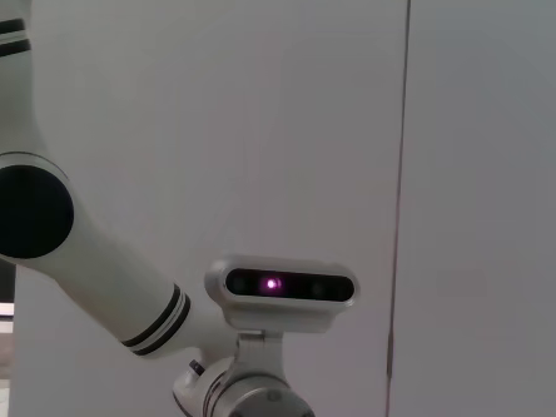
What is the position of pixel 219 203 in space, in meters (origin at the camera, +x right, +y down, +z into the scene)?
(-0.060, -0.005, 0.794)

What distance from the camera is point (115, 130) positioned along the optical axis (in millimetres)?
803

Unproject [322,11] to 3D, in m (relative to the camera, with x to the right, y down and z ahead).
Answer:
(0.047, -0.207, 0.804)

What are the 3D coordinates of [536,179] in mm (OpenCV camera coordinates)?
(272, -30, 788)

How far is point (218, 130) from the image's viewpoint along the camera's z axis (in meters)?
0.799

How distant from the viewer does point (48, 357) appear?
77.8 centimetres

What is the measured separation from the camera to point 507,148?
2.592ft

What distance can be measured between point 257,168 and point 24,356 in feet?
0.985

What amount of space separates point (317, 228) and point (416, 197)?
0.109 metres

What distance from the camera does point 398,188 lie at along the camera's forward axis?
2.594ft

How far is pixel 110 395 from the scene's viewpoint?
773 mm

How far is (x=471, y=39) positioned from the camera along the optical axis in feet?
2.615

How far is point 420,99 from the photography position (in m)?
0.796

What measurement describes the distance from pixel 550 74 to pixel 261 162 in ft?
1.044

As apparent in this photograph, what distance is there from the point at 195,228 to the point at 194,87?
0.148m

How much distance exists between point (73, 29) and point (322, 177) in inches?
11.80

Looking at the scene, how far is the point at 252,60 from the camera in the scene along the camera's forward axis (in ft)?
2.635

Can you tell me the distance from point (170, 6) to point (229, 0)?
0.062m
